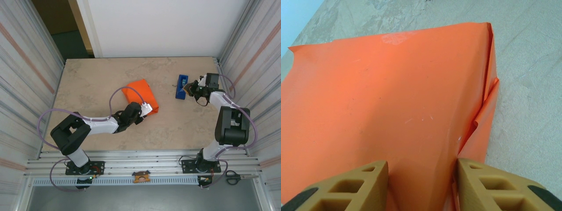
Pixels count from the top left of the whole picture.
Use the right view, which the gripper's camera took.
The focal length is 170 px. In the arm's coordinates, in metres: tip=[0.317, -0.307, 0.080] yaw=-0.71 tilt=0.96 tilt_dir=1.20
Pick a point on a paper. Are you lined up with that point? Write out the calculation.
Paper: pixel (394, 97)
Spot straight below the gripper: (421, 166)
Offset right in the image: about -0.015 m
Offset up in the image: about 0.042 m
Image right, in the arm's axes = (cos(yaw), sin(yaw)) = (cos(-0.71), sin(-0.71)) = (0.758, -0.652)
Image up, in the arm's axes = (-sin(yaw), cos(yaw)) = (0.652, 0.758)
Move = offset right * image right + offset up * image up = -0.015 * (0.758, -0.652) + 0.042 * (0.652, 0.758) = (0.016, 0.042) m
Target = tip + move = (0.317, -0.307) + (0.016, 0.042) = (0.333, -0.265) m
Length of the move = sqrt(0.016^2 + 0.042^2) = 0.045 m
Lined up (within 0.02 m)? 0.045 >= 0.02, so no
